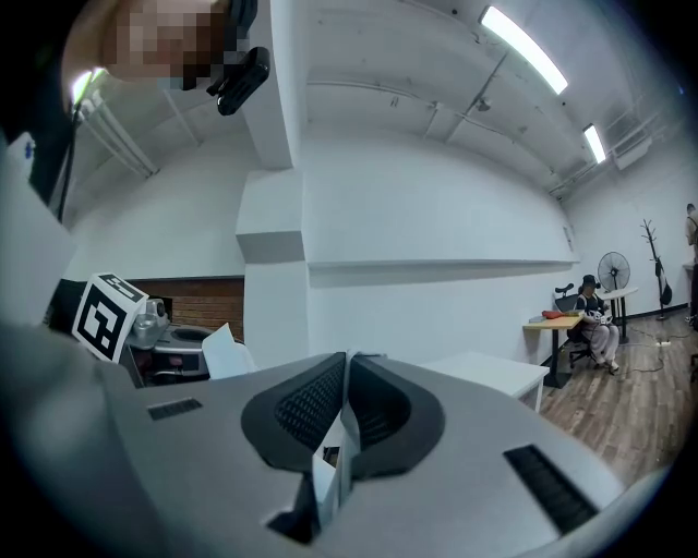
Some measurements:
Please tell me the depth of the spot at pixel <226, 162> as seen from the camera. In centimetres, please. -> 112.0
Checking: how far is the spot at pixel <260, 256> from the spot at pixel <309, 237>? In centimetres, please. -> 34.5
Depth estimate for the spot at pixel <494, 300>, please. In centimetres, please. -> 134.7
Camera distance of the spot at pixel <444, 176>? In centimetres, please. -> 141.1
